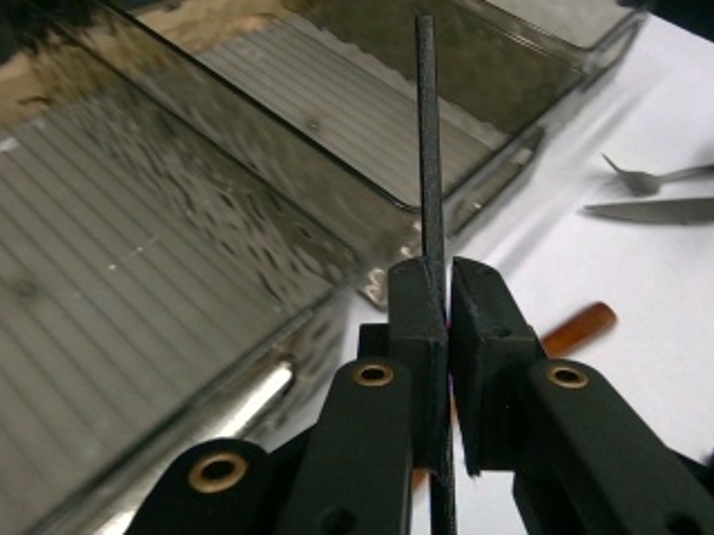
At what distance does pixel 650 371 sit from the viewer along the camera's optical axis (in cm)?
23.5

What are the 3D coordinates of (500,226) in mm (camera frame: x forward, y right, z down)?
(281, 86, -24)

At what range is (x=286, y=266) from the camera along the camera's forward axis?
208 mm

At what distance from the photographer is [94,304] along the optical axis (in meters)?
0.230

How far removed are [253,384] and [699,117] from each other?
407 millimetres

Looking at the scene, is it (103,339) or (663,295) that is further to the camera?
(663,295)

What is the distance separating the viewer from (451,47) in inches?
11.90

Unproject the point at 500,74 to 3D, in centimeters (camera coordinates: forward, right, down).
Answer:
(28.9, 8.8, -11.8)

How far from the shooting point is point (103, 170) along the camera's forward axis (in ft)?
0.910

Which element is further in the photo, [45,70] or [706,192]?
[706,192]

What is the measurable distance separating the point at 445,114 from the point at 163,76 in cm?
17.8

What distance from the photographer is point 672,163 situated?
1.082 feet

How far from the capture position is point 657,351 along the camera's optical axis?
241mm

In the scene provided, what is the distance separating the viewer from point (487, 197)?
248mm

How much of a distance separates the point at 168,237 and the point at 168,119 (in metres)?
0.070

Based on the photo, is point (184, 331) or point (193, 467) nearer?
point (193, 467)

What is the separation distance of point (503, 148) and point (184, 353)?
0.167 meters

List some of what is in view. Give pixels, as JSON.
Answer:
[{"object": "chopstick", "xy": [427, 134]}]
